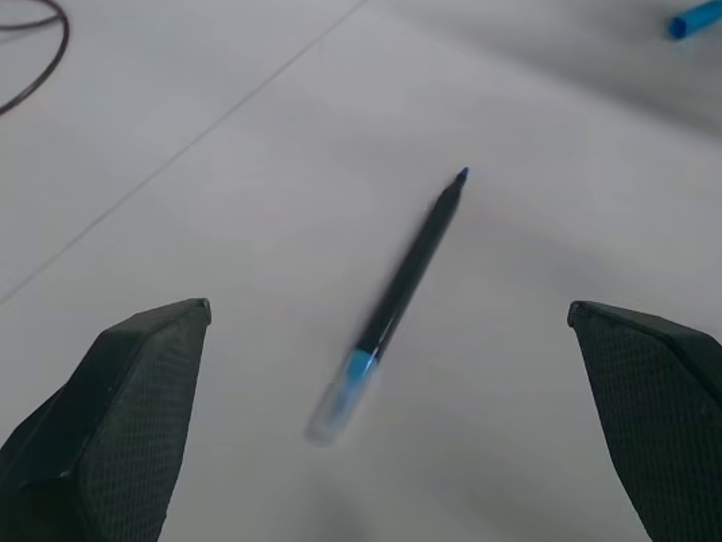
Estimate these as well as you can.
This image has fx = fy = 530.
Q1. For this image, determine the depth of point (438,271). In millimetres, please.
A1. 220

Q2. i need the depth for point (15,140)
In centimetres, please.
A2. 30

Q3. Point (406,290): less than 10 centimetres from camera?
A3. No.

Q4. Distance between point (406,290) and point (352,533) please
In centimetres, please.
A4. 9

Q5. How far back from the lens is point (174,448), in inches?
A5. 3

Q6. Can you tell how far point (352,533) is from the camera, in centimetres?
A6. 16

